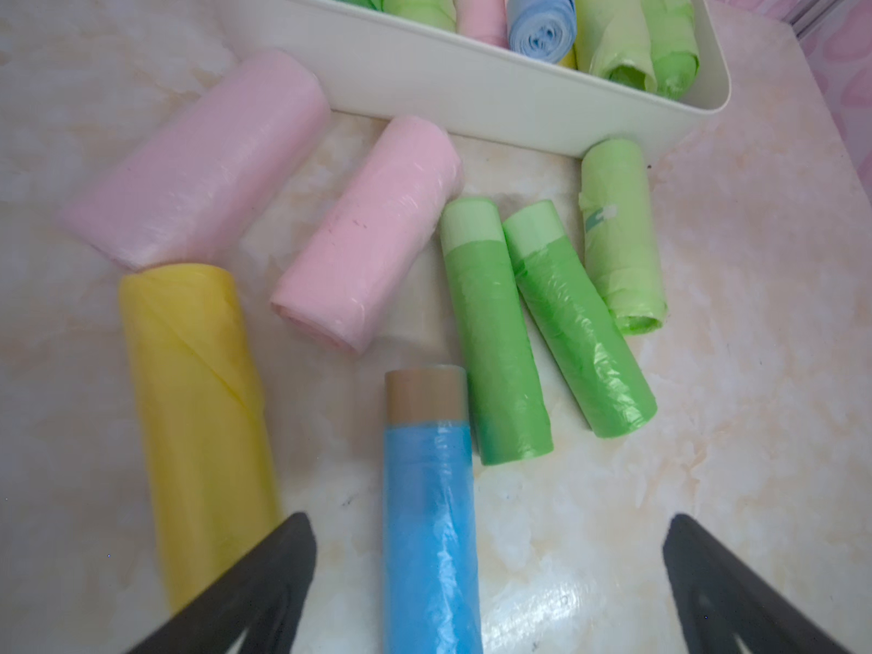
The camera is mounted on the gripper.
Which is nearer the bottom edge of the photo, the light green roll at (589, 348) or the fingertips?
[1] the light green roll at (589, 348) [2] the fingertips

[2]

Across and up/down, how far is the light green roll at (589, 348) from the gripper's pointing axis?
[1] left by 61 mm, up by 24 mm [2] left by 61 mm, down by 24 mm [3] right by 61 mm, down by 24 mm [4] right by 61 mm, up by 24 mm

[3]

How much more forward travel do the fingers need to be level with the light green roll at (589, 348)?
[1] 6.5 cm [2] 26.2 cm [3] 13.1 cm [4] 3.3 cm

[3]

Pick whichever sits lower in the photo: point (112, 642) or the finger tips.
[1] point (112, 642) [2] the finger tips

[1]

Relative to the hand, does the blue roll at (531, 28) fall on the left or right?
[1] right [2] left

[1]

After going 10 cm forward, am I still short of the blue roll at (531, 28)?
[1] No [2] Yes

[2]

